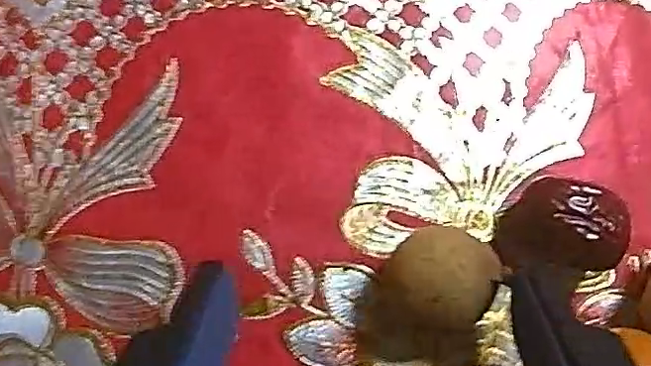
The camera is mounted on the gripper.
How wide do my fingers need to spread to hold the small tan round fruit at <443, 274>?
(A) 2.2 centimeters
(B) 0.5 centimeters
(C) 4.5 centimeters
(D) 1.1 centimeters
A
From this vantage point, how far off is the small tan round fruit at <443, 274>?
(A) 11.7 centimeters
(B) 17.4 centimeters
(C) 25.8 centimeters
A
